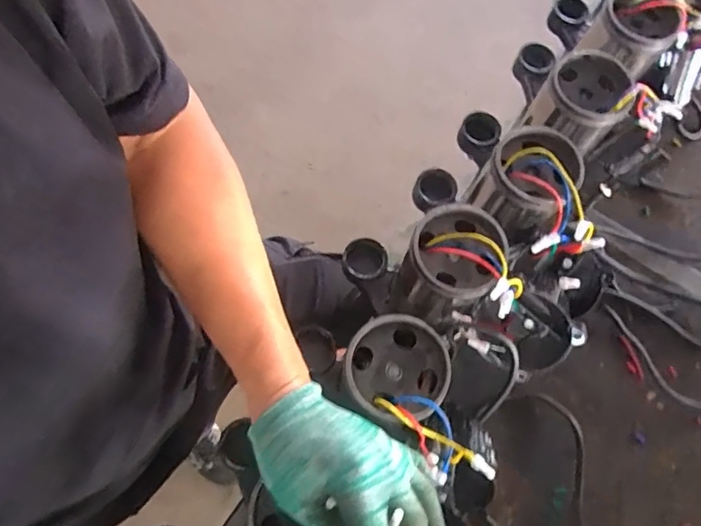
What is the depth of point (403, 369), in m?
0.42
